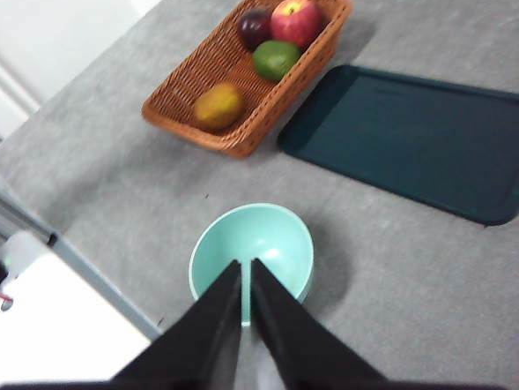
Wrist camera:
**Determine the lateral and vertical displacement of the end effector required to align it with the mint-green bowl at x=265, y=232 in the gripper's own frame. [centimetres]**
Right by 2.2 centimetres, then down by 13.1 centimetres

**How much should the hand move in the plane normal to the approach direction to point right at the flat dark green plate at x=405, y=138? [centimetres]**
Right by 18.1 centimetres, then down by 5.0 centimetres

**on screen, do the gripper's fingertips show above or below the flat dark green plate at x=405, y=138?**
Below

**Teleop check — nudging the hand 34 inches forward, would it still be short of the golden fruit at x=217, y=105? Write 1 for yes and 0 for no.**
0

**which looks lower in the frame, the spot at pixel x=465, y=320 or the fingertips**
The spot at pixel x=465, y=320

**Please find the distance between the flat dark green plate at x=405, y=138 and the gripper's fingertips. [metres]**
0.378 metres

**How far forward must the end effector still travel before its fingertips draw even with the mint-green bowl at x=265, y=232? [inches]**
10.3 inches

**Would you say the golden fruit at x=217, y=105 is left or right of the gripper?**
Left

